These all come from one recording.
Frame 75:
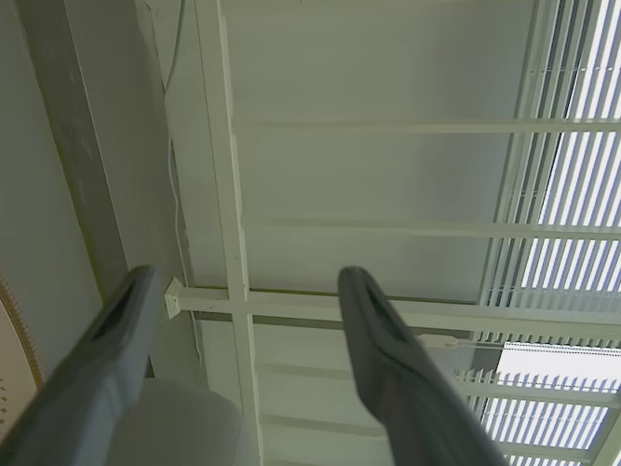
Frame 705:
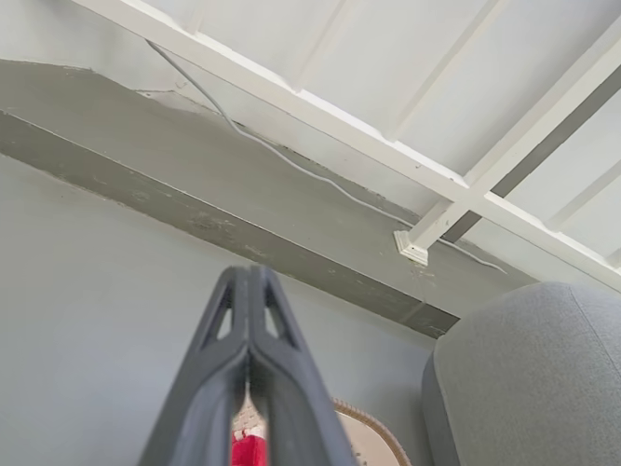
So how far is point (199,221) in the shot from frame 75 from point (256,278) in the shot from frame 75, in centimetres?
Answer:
22.0
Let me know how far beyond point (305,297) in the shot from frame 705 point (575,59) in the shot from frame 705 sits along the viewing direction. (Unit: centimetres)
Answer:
17.2
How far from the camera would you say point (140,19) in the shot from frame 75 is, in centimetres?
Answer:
81.5
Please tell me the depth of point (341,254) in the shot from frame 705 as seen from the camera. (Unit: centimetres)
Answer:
85.0
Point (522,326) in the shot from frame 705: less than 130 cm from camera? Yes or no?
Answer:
Yes
